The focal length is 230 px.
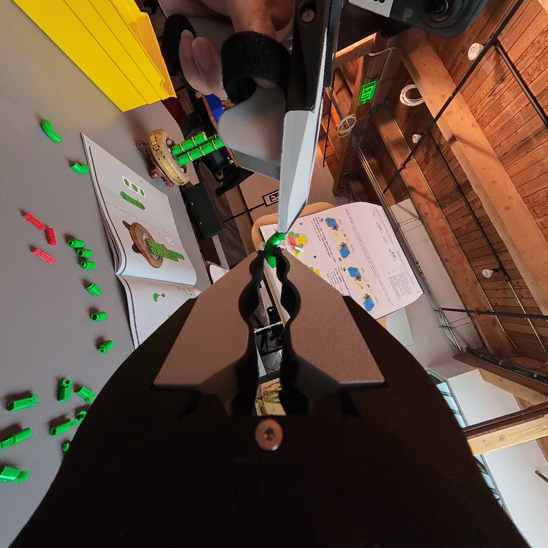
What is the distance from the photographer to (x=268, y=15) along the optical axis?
127 millimetres

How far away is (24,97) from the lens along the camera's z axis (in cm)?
23.3

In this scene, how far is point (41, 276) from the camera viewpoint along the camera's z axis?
183 millimetres

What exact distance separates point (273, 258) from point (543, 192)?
11.761 feet

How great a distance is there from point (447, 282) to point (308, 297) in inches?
206.54

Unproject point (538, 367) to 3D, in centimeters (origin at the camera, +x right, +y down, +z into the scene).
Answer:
(343.2, 122.7, 302.6)

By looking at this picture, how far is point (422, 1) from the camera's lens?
5.32 inches

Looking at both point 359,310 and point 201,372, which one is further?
point 359,310

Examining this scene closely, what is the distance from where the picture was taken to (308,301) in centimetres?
9.3

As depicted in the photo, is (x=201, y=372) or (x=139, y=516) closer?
(x=139, y=516)

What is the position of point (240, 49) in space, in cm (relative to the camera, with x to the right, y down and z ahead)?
(-1.7, -11.3, 11.7)

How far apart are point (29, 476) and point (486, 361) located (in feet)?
16.695

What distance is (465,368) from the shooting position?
373.6cm

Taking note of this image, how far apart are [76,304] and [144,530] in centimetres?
22.3

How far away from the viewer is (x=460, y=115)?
275.5 cm

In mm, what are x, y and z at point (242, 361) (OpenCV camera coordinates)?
(-10, 27, 71)

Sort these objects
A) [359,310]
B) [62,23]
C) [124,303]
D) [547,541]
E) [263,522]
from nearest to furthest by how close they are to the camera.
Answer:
[263,522] < [359,310] < [124,303] < [62,23] < [547,541]

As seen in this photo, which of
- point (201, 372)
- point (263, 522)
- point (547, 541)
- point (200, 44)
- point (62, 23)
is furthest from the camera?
point (547, 541)

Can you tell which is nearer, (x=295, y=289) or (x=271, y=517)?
(x=271, y=517)

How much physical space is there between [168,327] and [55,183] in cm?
25.5

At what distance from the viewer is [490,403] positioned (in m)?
3.511

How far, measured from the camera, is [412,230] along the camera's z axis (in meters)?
4.507

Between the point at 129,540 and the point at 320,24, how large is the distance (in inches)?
6.85
